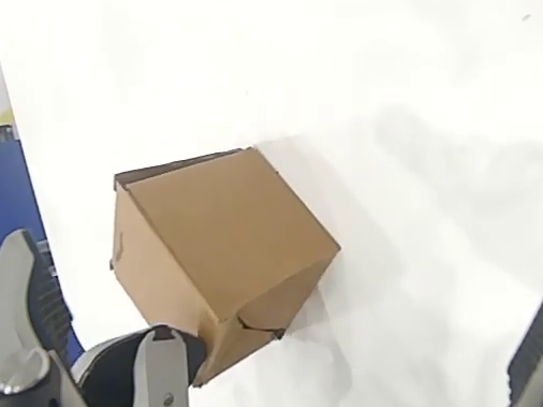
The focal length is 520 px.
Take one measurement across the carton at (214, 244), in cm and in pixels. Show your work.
True size ≈ 10.1 cm
Edge pixels: (134, 304), (290, 188)
Size in pixels = √((290 - 134)² + (304 - 188)²) = 194 px
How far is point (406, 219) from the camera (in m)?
0.224
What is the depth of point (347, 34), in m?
0.224
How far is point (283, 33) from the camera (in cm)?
25.4
